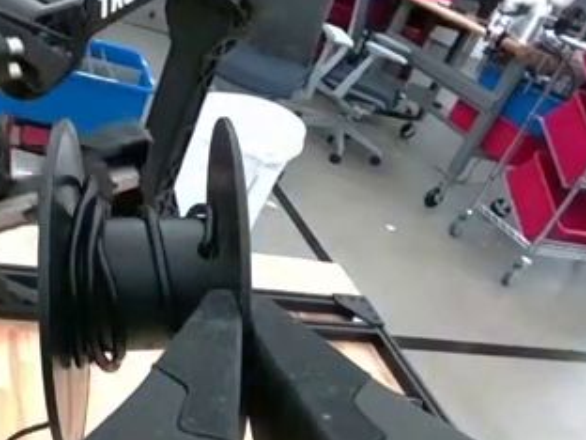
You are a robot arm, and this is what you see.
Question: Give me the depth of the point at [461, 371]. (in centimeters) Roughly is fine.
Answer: The depth is 243 cm.

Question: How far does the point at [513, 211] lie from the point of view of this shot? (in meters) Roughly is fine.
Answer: The depth is 3.52 m.

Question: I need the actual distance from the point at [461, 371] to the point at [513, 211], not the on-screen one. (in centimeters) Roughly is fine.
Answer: Approximately 137 cm.

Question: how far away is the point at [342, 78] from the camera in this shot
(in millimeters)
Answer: Roughly 3748 mm.

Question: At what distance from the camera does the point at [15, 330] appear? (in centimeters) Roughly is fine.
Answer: 61 cm or so.

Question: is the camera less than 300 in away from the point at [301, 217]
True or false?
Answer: true

